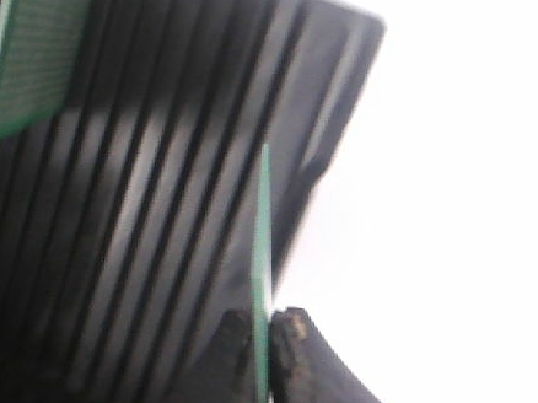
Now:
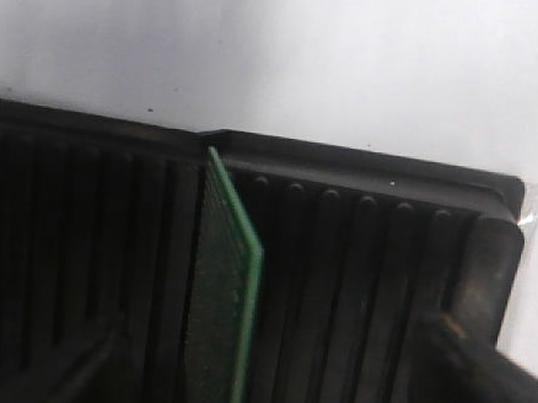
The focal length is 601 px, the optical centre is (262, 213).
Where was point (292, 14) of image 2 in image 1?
out of view
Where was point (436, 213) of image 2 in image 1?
[288, 6]
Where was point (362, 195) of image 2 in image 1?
out of view
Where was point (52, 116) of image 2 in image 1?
out of view
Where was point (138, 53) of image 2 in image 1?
out of view
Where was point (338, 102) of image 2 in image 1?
out of view
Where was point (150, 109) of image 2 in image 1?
out of view
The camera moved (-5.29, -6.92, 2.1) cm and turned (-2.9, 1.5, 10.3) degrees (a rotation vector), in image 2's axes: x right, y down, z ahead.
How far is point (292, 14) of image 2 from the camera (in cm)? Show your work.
Same point in image 1: out of view, so can't triangulate
Depth by eye: about 18.8 cm
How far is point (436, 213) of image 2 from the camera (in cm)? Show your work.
Same point in image 1: (288, 6)
Lens distortion: small
With the camera's turn undone = (288, 6) rotated by (2.9, -1.5, -10.3) degrees = (232, -28)
Disparity in y = -28 - 213 = -241 px
Pixels from centre = -28 - 213 = -241 px
Depth = (focal length * move down - pixels from centre * move ahead) / disparity = (601 * (-6.92) - (-241) * 2.1) / (-241) = (-4158.92 - (-506.1)) / (-241) = -3652.82 / (-241) = 15.2 cm
